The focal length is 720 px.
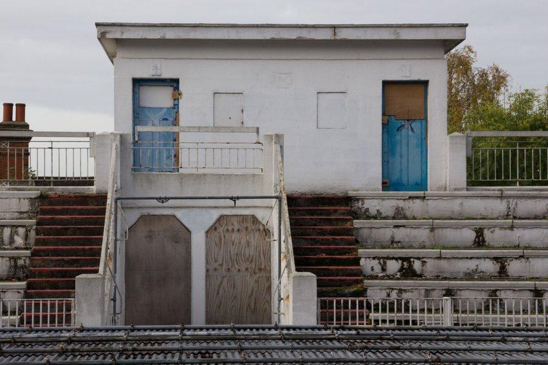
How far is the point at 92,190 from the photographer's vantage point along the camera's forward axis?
603 inches

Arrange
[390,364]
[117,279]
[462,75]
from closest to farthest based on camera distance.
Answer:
[390,364] → [117,279] → [462,75]

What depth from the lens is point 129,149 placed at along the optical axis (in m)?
14.7

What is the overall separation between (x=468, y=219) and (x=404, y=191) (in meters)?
2.77

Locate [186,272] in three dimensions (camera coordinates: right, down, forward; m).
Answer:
(-1.78, 1.82, 14.61)

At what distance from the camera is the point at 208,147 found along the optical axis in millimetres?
17375

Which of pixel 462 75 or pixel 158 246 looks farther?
pixel 462 75

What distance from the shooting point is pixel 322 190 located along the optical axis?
1770 centimetres

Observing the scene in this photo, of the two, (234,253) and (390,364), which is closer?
(390,364)

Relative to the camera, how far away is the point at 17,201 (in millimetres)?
14766

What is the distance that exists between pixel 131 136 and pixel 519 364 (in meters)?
9.93

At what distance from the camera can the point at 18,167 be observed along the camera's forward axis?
69.8 feet

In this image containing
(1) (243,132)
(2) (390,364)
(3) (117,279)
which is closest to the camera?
(2) (390,364)

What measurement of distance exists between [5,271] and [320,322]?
601 centimetres

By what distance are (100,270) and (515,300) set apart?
7554mm

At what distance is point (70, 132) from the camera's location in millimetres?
15734

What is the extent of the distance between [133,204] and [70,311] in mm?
2986

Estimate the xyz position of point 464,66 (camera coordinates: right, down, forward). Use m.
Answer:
(9.60, -5.84, 36.16)

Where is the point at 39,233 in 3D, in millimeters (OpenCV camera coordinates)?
(-4556, 999, 13953)

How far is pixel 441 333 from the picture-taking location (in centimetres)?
798

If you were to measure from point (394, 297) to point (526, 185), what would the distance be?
1228cm

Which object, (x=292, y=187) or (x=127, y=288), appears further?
(x=292, y=187)

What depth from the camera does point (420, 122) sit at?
59.7ft
